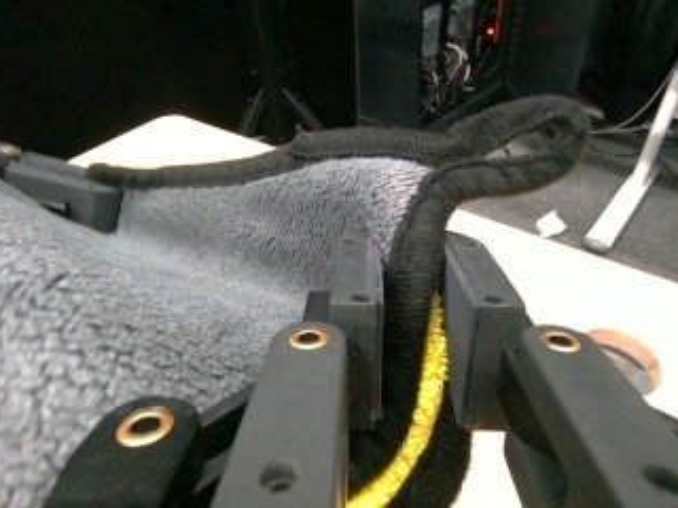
Prompt: Could you tell me how far apart point x=528, y=39 and point x=465, y=346 really are?
Response: 176.6 centimetres

Prompt: Could you tell me how far apart point x=583, y=37 and point x=445, y=320 really are?
Response: 138.6 centimetres

Prompt: Could you tell me how far apart point x=325, y=39 and point x=575, y=191 really are?
Response: 92.1 centimetres

Prompt: Which one's further back, point x=528, y=39 or point x=477, y=291?
Response: point x=528, y=39

